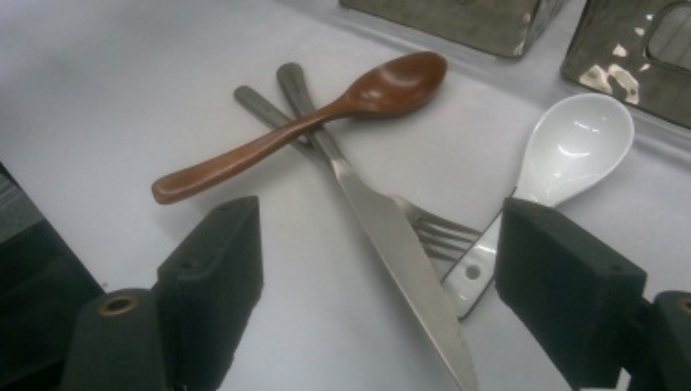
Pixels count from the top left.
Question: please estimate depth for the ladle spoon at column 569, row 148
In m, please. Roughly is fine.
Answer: I'd estimate 0.20 metres.

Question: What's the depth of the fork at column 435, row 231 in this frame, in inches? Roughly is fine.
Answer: Somewhere near 8 inches.

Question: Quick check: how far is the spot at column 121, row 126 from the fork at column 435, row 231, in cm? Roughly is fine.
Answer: Approximately 22 centimetres.

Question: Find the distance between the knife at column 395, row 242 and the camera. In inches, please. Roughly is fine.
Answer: Maybe 7 inches.

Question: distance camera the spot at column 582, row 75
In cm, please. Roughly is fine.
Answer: 23 centimetres or so.

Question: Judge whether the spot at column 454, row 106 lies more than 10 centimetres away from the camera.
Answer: yes

